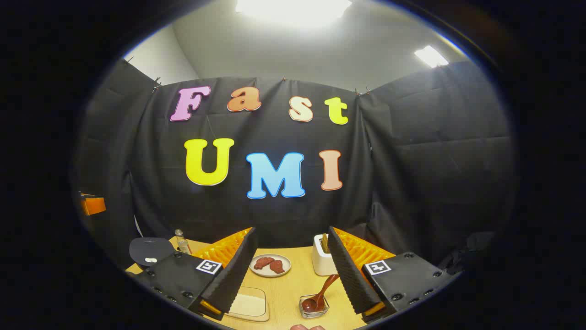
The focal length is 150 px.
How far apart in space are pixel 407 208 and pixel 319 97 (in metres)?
1.12

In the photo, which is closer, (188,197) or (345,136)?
(188,197)

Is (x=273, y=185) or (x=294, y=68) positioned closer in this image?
(x=273, y=185)

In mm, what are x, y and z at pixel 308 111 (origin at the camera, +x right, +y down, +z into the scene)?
(110, -484, 1023)

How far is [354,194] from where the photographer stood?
3.316 feet

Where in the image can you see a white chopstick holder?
(322, 261)

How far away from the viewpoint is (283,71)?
138.7 centimetres

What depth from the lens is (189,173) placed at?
74.5cm

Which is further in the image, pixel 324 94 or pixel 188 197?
pixel 324 94

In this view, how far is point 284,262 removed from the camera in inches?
23.07

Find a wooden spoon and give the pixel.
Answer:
(321, 296)

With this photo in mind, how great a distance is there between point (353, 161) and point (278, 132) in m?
0.59

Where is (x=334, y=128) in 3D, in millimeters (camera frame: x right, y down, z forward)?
(308, -343, 1058)

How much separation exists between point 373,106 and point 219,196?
4.649ft

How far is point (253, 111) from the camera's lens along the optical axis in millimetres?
906

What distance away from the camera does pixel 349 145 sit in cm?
107.7

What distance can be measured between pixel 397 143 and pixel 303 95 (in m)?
0.81

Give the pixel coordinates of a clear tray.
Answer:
[249,305]

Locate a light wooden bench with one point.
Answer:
(284,293)

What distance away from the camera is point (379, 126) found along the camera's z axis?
974 mm

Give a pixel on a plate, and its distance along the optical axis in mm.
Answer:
(271, 264), 559 mm

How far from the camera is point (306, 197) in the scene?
3.083 ft
